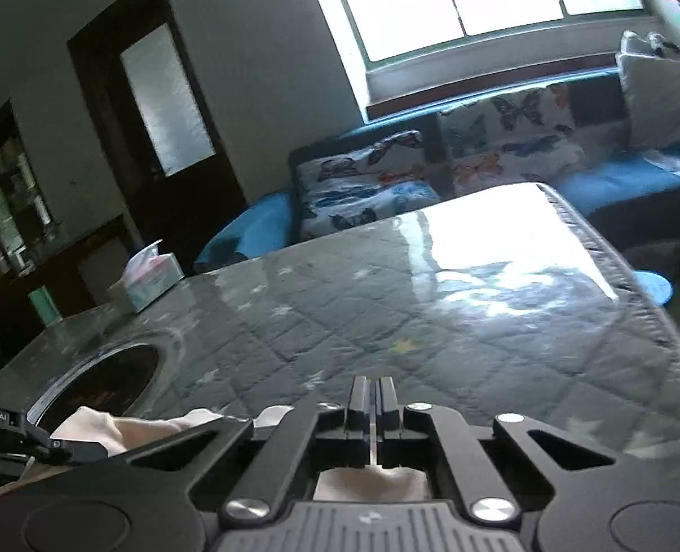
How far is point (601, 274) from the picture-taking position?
11.73 inches

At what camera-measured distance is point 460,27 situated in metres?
2.291

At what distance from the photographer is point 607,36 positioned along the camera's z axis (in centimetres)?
193.0

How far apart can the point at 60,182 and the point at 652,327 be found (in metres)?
3.349

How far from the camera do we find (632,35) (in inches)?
56.92

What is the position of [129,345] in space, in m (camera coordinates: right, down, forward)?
(-0.315, 0.101, 0.562)

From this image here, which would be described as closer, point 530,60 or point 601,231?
point 601,231

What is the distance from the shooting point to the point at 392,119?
1.871 m

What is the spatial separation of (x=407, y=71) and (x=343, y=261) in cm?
227.2

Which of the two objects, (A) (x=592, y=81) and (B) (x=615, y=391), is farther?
(A) (x=592, y=81)

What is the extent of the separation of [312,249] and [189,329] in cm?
21.7

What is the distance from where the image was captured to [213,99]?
211.3 cm

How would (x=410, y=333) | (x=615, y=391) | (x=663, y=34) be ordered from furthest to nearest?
(x=663, y=34) → (x=410, y=333) → (x=615, y=391)

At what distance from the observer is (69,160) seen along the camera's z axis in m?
2.455

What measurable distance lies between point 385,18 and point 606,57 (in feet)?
4.661

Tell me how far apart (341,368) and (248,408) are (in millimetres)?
83

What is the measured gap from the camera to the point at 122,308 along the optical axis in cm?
69.9

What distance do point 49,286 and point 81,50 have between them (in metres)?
1.880

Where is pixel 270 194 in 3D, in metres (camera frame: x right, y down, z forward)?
(-0.363, -0.424, 2.126)

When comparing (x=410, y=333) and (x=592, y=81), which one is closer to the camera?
(x=410, y=333)

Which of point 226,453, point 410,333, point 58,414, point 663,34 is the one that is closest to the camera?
point 226,453

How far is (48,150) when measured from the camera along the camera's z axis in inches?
96.55

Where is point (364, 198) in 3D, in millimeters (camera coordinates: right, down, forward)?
(102, -330, 1762)
